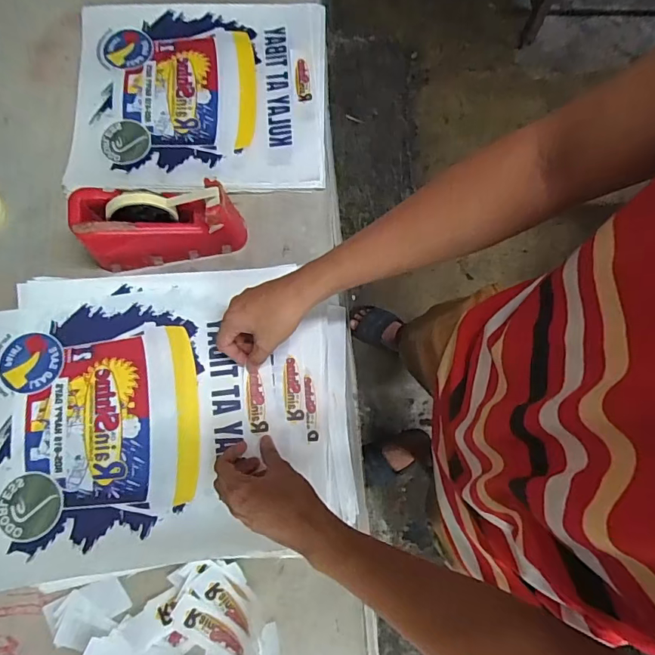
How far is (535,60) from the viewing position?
5.491 feet

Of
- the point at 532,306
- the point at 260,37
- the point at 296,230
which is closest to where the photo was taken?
the point at 532,306

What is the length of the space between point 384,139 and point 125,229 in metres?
1.30

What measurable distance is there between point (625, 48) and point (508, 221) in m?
1.81

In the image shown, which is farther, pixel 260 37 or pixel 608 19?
pixel 608 19

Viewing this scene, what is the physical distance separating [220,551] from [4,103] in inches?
29.58

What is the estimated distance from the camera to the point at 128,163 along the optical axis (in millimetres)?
689

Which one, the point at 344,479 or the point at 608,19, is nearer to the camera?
the point at 344,479

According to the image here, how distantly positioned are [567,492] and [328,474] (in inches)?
11.51

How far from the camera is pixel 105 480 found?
20.99 inches

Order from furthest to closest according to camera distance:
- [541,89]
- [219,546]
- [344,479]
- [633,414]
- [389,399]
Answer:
[541,89]
[389,399]
[344,479]
[219,546]
[633,414]

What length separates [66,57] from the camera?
0.75 meters

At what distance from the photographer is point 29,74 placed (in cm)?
73.6

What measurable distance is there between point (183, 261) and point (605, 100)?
0.52m

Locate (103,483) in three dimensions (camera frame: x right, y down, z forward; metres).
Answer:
(-0.264, 0.183, 0.532)

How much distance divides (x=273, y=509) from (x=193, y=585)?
0.20 metres

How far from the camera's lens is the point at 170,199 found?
56.6cm

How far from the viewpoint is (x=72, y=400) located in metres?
0.56

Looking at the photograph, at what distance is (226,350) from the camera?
54.9 centimetres

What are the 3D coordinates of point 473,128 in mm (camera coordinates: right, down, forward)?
(535, -730, 1661)

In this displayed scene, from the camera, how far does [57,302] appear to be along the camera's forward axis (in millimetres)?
580

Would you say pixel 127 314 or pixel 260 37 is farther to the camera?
pixel 260 37

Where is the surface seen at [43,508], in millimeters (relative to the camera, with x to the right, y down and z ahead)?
(-330, 210, 524)
